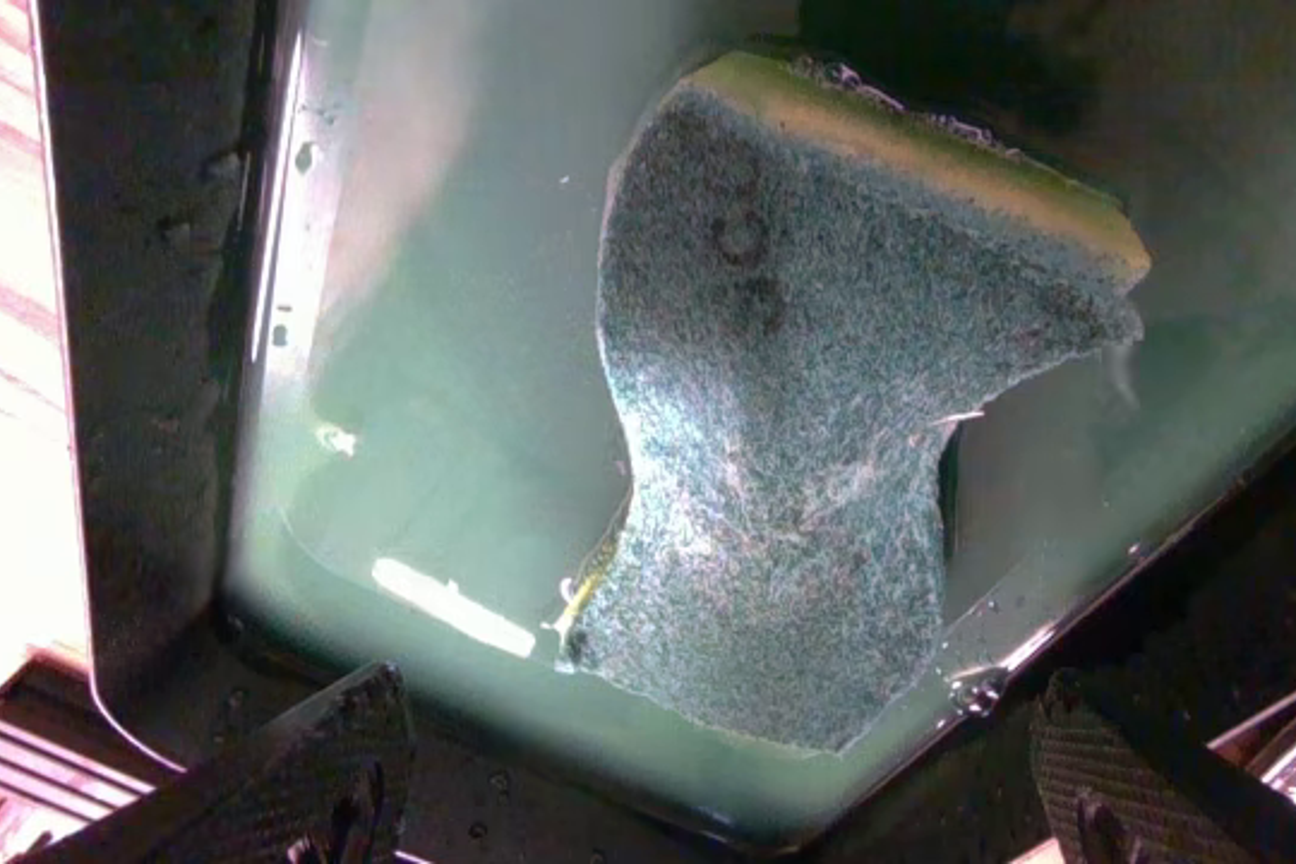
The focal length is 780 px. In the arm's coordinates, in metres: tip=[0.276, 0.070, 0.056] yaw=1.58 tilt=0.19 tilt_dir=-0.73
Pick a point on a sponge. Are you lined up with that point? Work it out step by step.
Sponge: pixel (790, 433)
Spot straight below the gripper: (742, 544)
Offset right in the picture: about 0.006 m
Offset up in the picture: about 0.022 m
Picture right, in the arm's axes = (cos(yaw), sin(yaw)) = (cos(1.58), sin(1.58)) = (-0.009, 1.000)
Picture up, in the arm's axes = (-sin(yaw), cos(yaw)) = (-1.000, -0.009)
Move = offset right * picture right + offset up * picture up = 0.006 * (-0.009, 1.000) + 0.022 * (-1.000, -0.009) = (-0.022, 0.006) m
Goal = tip + move = (0.276, 0.070) + (-0.022, 0.006) = (0.254, 0.076) m
Length of the move = sqrt((-0.022)^2 + 0.006^2) = 0.023 m
Lined up (within 0.02 m)? 0.023 >= 0.02, so no
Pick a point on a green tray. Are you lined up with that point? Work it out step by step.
Green tray: pixel (433, 361)
Spot straight below the gripper: (742, 544)
Offset right in the picture: about -0.064 m
Offset up in the picture: about 0.008 m
Picture right, in the arm's axes = (cos(yaw), sin(yaw)) = (cos(1.58), sin(1.58)) = (-0.009, 1.000)
Picture up, in the arm's axes = (-sin(yaw), cos(yaw)) = (-1.000, -0.009)
Move = offset right * picture right + offset up * picture up = -0.064 * (-0.009, 1.000) + 0.008 * (-1.000, -0.009) = (-0.007, -0.064) m
Goal = tip + move = (0.276, 0.070) + (-0.007, -0.064) = (0.269, 0.006) m
Length of the move = sqrt((-0.007)^2 + (-0.064)^2) = 0.064 m
Lined up (within 0.02 m)? 0.064 >= 0.02, so no
